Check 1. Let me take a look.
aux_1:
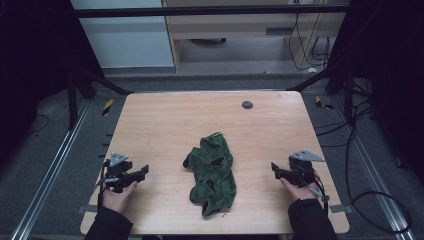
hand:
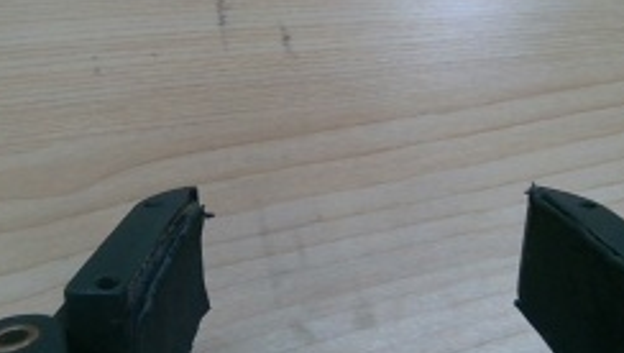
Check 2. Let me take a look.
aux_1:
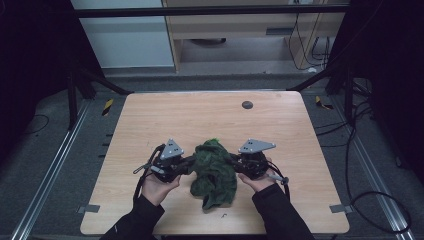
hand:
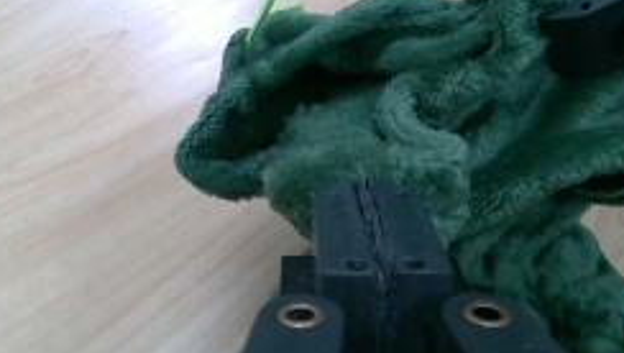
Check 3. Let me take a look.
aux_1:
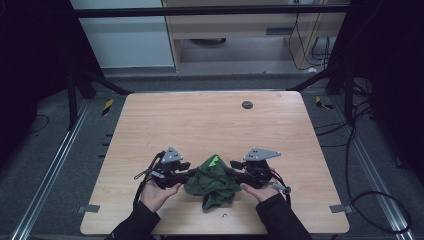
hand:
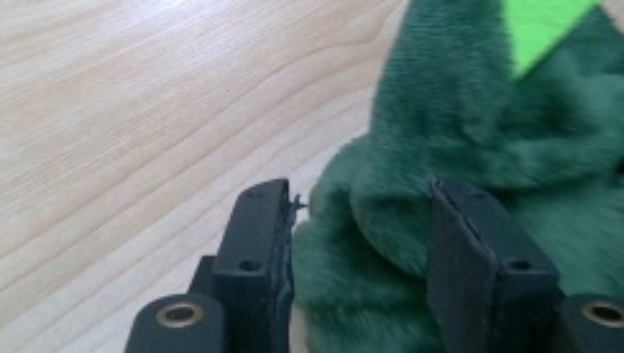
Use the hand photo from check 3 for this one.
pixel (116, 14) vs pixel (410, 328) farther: pixel (116, 14)
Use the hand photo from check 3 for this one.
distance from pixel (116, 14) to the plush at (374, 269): 17.7 centimeters
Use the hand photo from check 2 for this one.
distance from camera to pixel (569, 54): 15.0 centimeters
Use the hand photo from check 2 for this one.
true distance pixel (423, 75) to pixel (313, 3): 21.9 centimeters
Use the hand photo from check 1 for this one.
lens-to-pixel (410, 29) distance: 20.5 centimeters
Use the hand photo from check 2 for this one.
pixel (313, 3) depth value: 35.6 centimeters
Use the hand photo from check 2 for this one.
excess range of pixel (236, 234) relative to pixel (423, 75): 9.7 centimeters
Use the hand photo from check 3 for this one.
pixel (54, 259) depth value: 18.5 centimeters
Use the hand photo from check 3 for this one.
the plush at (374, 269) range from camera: 14.1 centimeters
